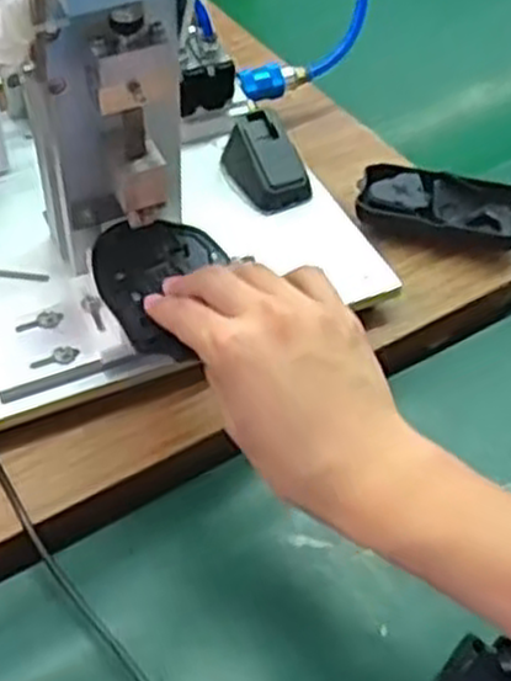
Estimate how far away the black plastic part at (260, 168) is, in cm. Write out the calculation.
Opposite edges: (237, 116), (291, 208)
True size ≈ 7.1 cm
Size in pixels = √((291 − 237)² + (208 − 116)²) = 107 px
Focal length ≈ 920 px
Depth = focal length × true size / size in pixels = 920 × 7.1 / 107 = 61.0 cm
